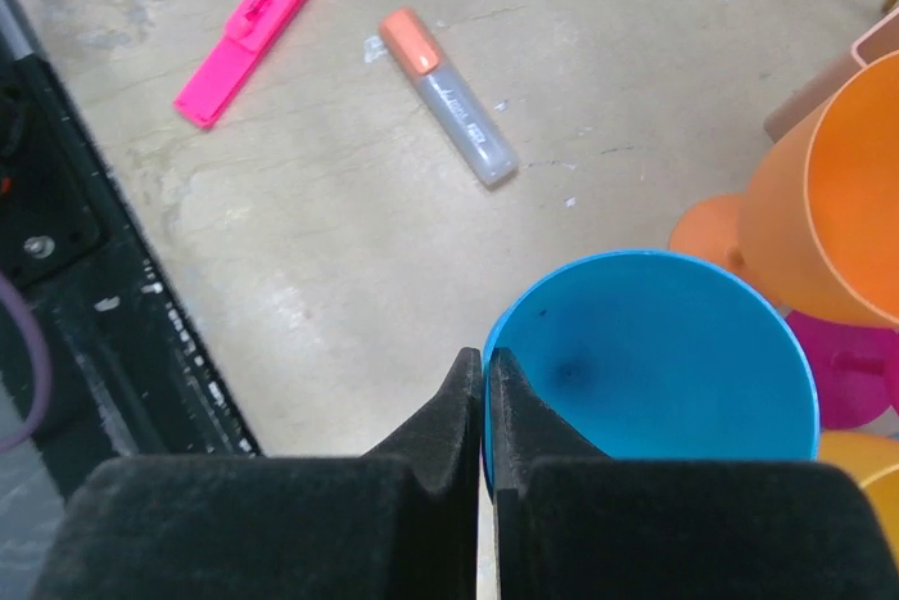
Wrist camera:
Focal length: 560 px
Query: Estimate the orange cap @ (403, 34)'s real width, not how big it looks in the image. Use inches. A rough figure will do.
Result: 1 in.
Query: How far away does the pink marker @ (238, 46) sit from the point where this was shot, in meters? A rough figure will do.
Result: 0.33 m.
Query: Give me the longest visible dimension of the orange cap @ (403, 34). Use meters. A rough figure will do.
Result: 0.04 m.
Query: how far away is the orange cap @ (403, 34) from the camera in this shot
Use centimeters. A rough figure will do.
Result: 32 cm.
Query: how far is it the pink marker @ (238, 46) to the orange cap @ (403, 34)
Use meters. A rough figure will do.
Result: 0.10 m.
